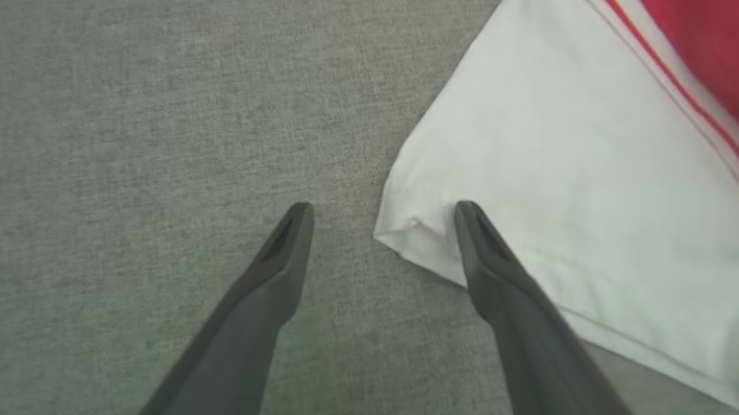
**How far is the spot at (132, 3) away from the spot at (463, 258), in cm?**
Somewhere around 15.0 cm.

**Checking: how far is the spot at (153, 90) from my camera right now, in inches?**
Maybe 4.7 in.

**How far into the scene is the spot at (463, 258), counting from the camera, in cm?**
9.4 cm, roughly.

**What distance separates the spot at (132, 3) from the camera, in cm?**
Maybe 12.9 cm.

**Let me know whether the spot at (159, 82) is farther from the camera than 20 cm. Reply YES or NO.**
NO.

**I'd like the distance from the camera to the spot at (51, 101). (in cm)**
It's 11.8 cm away.

